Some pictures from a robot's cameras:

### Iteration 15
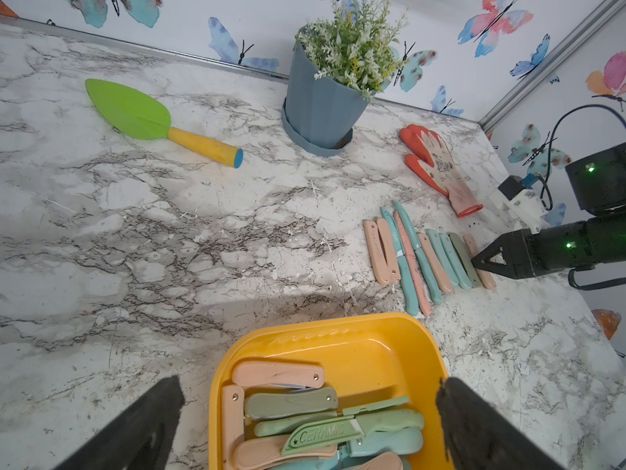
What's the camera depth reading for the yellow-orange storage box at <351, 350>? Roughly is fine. 325 mm

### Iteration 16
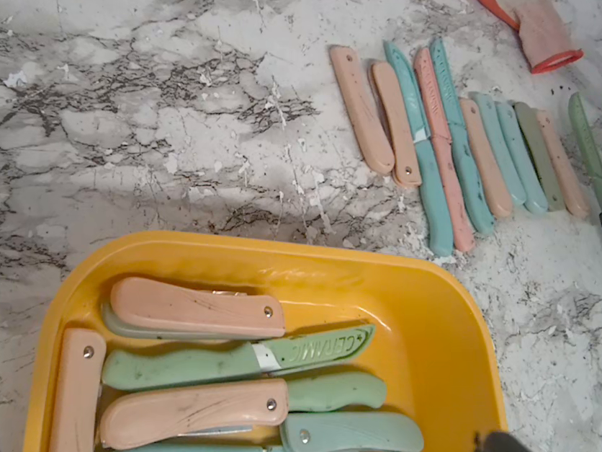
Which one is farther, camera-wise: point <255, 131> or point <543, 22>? Point <543, 22>
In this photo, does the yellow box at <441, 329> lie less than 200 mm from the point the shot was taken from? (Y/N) N
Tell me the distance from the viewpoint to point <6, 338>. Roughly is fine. 224 mm
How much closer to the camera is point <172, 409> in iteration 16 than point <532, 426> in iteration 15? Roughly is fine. 150 mm
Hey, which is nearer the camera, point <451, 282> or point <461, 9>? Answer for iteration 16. Point <451, 282>

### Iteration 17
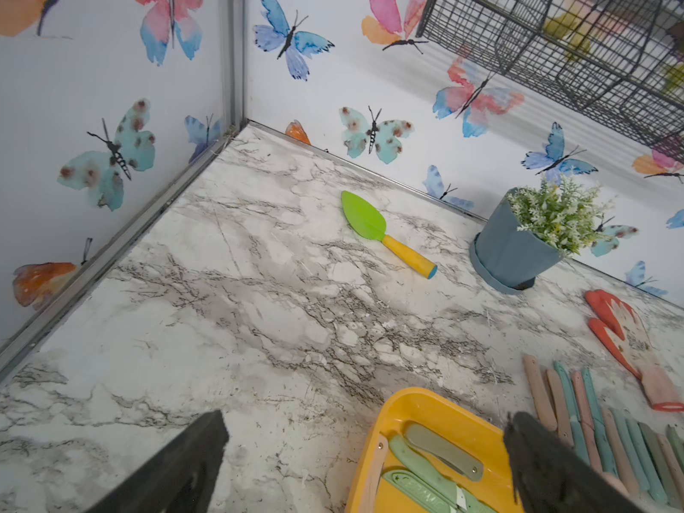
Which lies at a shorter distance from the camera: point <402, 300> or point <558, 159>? Point <402, 300>

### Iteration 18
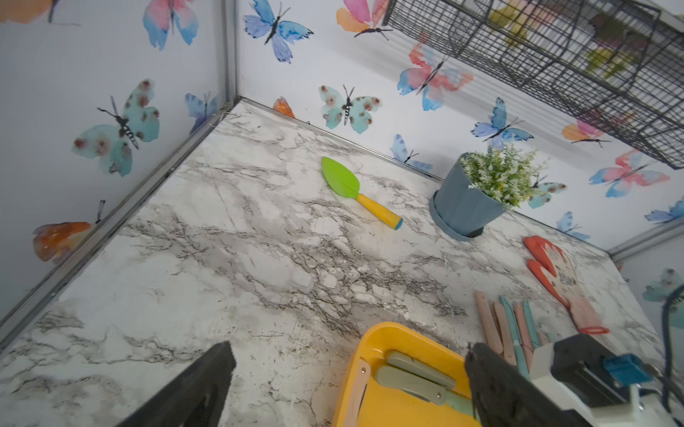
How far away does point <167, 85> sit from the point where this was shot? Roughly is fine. 408 mm
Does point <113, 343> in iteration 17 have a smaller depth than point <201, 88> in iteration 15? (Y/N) Y
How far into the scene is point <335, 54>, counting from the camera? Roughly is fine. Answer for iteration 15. 337 mm
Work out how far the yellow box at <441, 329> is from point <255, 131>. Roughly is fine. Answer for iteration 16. 162 mm
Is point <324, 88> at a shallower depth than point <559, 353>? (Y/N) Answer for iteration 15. Y
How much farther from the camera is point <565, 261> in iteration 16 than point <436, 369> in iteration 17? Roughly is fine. 93 mm
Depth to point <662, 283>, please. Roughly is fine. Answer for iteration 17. 640 mm
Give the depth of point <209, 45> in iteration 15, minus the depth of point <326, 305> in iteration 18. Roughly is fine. 124 mm
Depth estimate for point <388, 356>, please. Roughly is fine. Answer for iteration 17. 369 mm
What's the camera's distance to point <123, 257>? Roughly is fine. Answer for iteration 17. 360 mm
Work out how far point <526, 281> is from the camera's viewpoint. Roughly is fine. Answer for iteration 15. 539 mm
